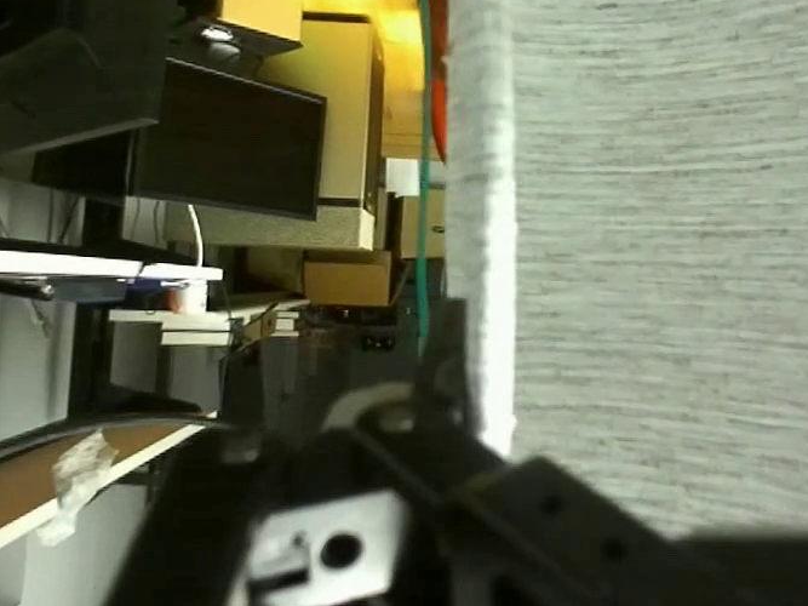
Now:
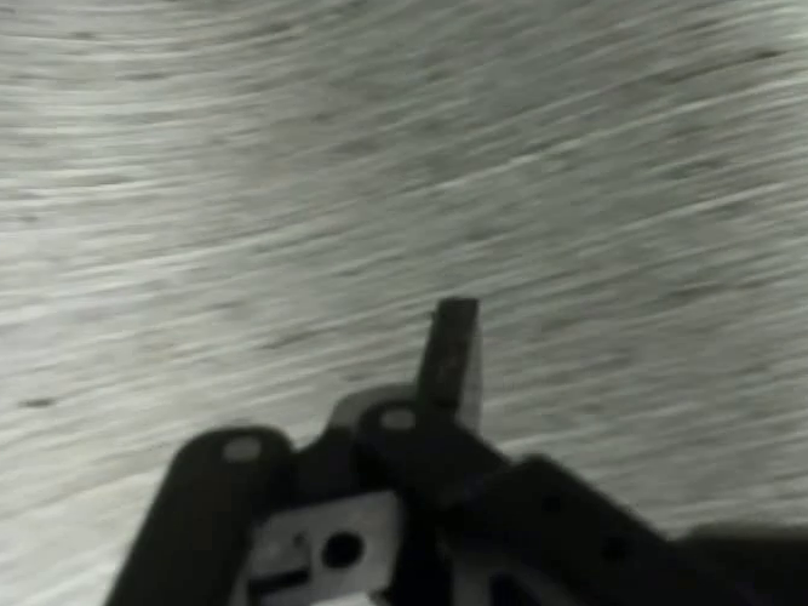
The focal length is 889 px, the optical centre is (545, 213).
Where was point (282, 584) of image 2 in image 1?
on the gripper
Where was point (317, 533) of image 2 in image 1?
on the gripper
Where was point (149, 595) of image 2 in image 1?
on the gripper
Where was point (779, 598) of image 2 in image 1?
on the gripper
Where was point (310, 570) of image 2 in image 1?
on the gripper
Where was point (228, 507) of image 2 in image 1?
on the gripper
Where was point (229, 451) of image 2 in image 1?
on the gripper
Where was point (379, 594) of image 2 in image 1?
on the gripper
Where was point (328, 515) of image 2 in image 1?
on the gripper
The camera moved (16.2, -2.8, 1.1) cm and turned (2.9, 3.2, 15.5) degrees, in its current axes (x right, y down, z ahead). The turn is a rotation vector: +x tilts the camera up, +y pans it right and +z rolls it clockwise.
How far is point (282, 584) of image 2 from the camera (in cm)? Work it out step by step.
Match in image 1: it moves with the camera, so can't triangulate
Depth by eye ≈ 11.1 cm
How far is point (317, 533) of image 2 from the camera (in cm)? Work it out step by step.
Match in image 1: it moves with the camera, so can't triangulate
Depth by eye ≈ 11.2 cm
